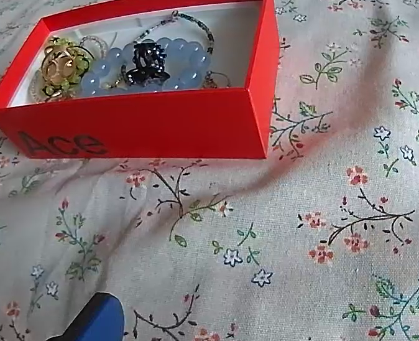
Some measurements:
### Which is closer: the surface at (x=117, y=32), the surface at (x=263, y=40)?
surface at (x=263, y=40)

### I'd like the distance from the camera to the black hair clip near (x=149, y=57). In inches, please.
8.0

### Distance of the black hair clip near (x=149, y=57) relative to the red box near (x=149, y=125) in inches?
1.5

### what's the real distance the surface at (x=205, y=216) to the surface at (x=95, y=258)
In inches, please.
2.6

